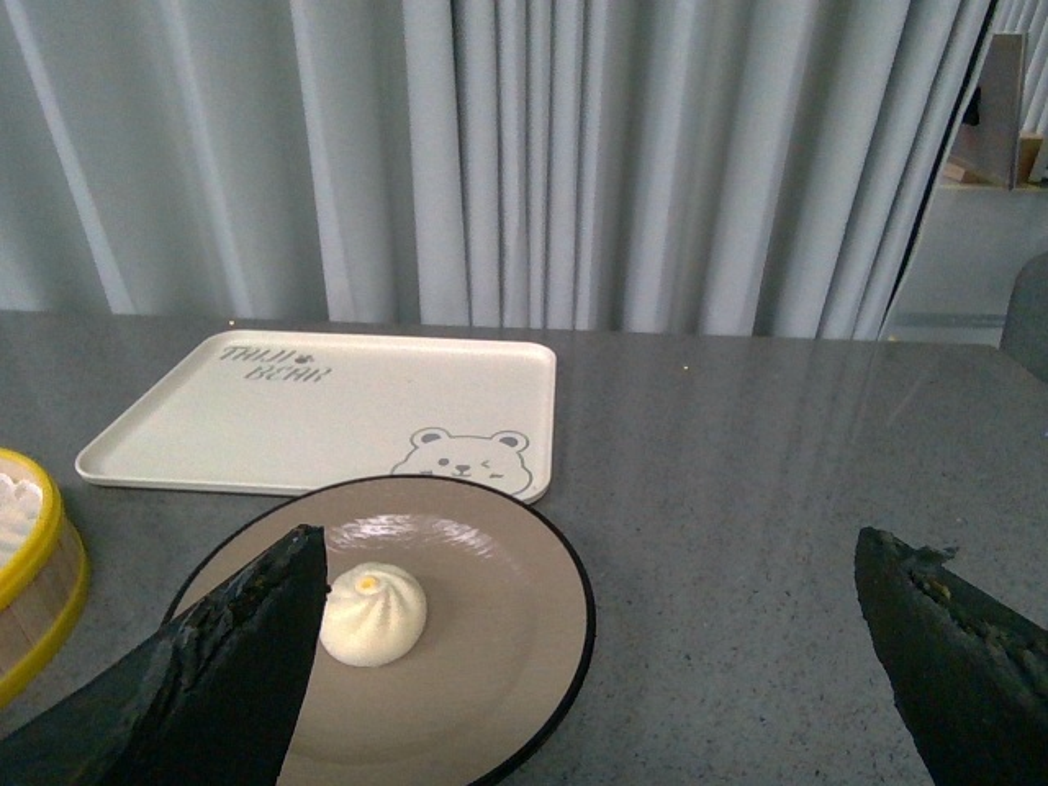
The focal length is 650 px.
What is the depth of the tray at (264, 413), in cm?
57.4
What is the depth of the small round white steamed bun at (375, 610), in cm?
32.8
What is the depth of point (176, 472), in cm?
50.4
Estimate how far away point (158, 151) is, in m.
0.701
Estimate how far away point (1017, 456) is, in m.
0.549
